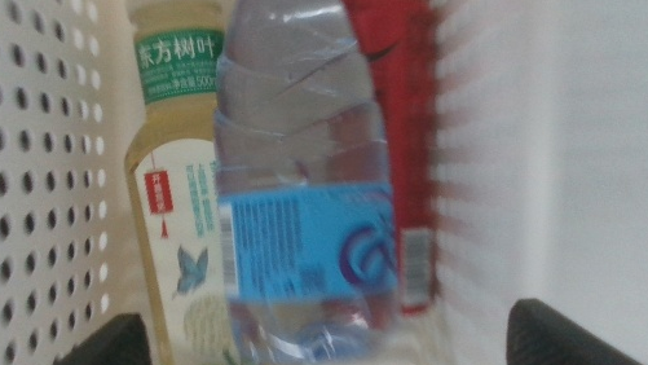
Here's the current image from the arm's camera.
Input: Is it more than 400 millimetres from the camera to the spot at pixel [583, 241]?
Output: nope
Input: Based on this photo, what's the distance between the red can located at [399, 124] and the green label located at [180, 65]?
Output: About 97 millimetres apart.
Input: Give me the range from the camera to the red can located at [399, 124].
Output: Around 245 millimetres.
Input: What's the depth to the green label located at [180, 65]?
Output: The green label located at [180, 65] sits about 253 millimetres away.
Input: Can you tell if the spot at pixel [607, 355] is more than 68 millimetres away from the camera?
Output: yep
